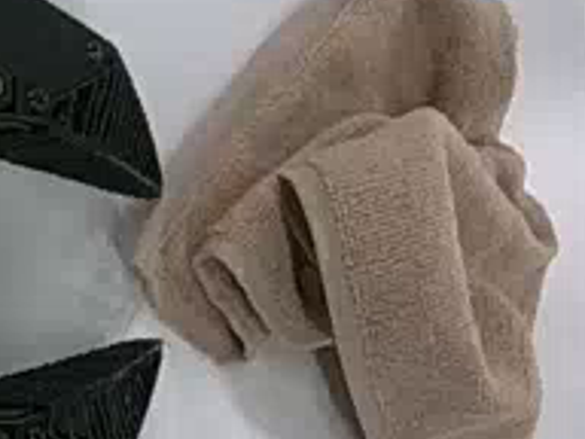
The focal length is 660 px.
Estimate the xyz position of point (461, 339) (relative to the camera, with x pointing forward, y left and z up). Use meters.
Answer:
(0.232, -0.062, -0.044)

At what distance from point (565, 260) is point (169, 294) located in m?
0.37

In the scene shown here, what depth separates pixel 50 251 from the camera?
223 millimetres

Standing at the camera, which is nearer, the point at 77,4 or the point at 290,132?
the point at 77,4

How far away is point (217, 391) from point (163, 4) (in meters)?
0.14

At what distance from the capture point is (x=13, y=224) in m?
0.22

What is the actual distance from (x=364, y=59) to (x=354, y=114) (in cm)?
2.4

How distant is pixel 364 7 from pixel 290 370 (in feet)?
0.52

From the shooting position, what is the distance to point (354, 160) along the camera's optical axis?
0.750 ft

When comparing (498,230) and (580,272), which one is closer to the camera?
(498,230)

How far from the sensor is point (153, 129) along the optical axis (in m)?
0.25

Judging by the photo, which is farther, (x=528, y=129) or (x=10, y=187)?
(x=528, y=129)

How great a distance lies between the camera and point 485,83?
0.31 metres

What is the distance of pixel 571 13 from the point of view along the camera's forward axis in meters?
0.51

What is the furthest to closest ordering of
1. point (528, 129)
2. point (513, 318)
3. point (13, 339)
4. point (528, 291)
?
1. point (528, 129)
2. point (528, 291)
3. point (513, 318)
4. point (13, 339)

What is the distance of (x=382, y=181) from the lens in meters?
0.23

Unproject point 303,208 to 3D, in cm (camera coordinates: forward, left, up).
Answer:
(24.3, -0.5, 0.4)

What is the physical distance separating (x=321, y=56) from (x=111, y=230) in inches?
4.31

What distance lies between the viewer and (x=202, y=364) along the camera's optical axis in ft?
0.84

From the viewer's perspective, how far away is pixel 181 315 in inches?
9.57

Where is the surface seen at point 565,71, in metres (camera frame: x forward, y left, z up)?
(0.498, -0.213, 0.116)

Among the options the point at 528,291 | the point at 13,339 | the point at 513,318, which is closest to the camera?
the point at 13,339

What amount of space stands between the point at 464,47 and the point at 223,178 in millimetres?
133
